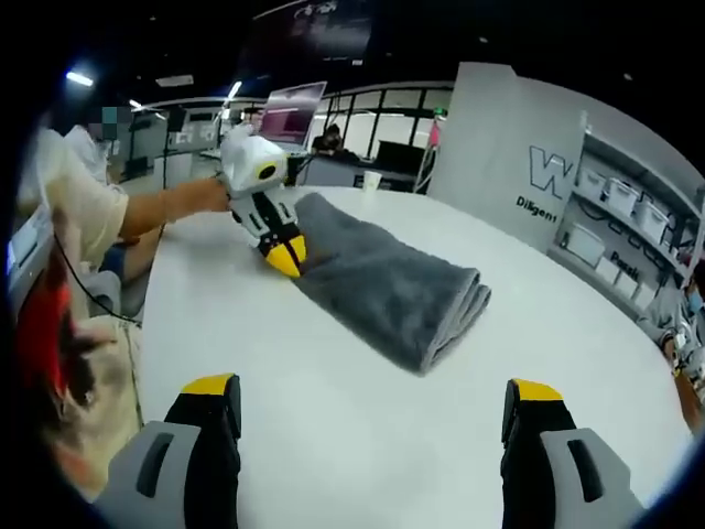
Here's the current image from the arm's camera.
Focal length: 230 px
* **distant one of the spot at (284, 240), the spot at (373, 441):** the spot at (284, 240)
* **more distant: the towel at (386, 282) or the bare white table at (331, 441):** the towel
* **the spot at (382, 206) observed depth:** 29 inches
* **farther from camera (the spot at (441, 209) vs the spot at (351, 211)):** the spot at (441, 209)
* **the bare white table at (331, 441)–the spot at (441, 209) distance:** 39 inches
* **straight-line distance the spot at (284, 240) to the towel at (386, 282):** 5 inches
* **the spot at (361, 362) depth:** 8 inches
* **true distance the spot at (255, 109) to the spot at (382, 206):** 241 inches
